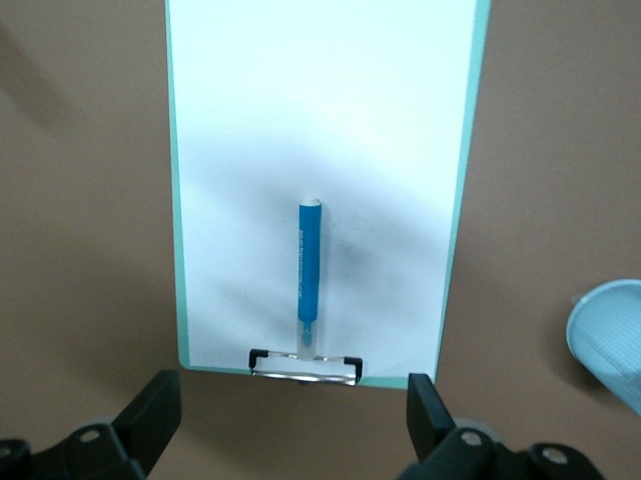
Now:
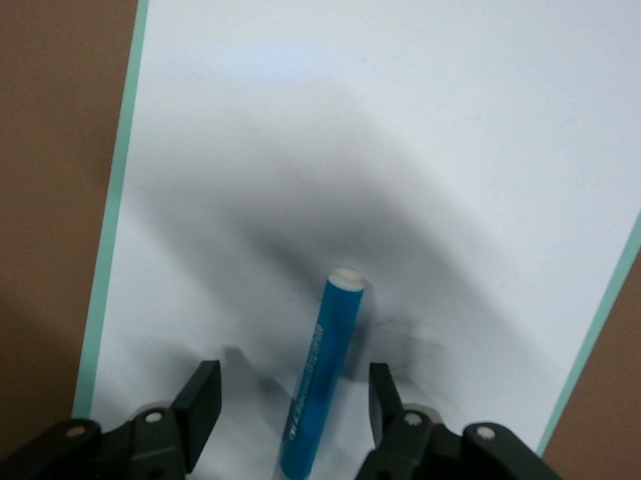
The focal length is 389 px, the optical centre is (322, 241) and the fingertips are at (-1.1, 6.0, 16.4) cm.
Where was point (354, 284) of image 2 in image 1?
[314, 202]
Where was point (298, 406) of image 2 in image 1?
[300, 279]
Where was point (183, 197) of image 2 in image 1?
[214, 174]
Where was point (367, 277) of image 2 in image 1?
[322, 199]
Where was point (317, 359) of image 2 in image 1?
[303, 249]
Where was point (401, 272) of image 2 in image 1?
[339, 192]
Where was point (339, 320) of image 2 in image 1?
[309, 224]
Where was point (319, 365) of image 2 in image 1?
[305, 252]
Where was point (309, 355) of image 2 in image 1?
[299, 248]
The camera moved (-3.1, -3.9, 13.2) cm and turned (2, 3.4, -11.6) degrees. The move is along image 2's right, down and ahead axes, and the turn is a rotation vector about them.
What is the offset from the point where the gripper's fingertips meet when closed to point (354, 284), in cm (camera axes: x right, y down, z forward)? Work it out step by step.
In image 1: (314, 202)
Lens distortion: small
Corrected for the turn = (314, 202) rotated by (-2, -3.4, 11.6) degrees = (298, 212)
Parallax in y = 212 - 284 = -72 px
Pixels from centre = 212 - 241 = -29 px
Depth = (focal length * move down - pixels from centre * move ahead) / parallax = (389 * (-3.9) - (-29) * 13.2) / (-72) = (-1517.1 - (-382.8)) / (-72) = -1134.3 / (-72) = 15.8 cm
Right of the camera = (x - centre x) * depth / focal length = (354 - 322) * 15.8 / 389 = 1.3 cm
Down from the camera = (y - centre y) * depth / focal length = (284 - 241) * 15.8 / 389 = 1.7 cm
Offset = (right, down, depth) - fingertips = (1.3, 1.7, 15.8) - (-1.1, 6.0, 16.4) = (2.4, -4.3, -0.6) cm
Is that point where the fingertips would close? no
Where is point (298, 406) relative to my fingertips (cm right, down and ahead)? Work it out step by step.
In image 1: (300, 279)
Lens distortion: small
Corrected for the turn = (300, 279) rotated by (-2, -3.4, 11.6) degrees = (268, 285)
Parallax in y = 285 - 406 = -121 px
Pixels from centre = 285 - 241 = 44 px
Depth = (focal length * move down - pixels from centre * move ahead) / parallax = (389 * (-3.9) - 44 * 13.2) / (-121) = (-1517.1 - 580.8) / (-121) = -2097.9 / (-121) = 17.3 cm
Right of the camera = (x - centre x) * depth / focal length = (298 - 322) * 17.3 / 389 = -1.1 cm
Down from the camera = (y - centre y) * depth / focal length = (406 - 241) * 17.3 / 389 = 7.3 cm
Offset = (right, down, depth) - fingertips = (-1.1, 7.3, 17.3) - (-1.1, 6.0, 16.4) = (0.0, 1.3, 0.9) cm
Is that point where the fingertips would close? maybe
